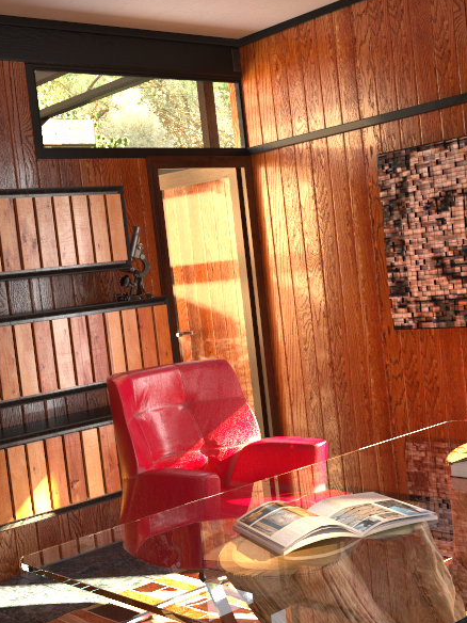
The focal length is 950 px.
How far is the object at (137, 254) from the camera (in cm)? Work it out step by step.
Opposite edges: (136, 225), (143, 298)
Real size ≈ 35.8 cm
Size in the image = √((143 - 136)² + (298 - 225)²) = 73 px
Depth = focal length · real size / size in the image = 950 · 35.8 / 73 = 465.9 cm
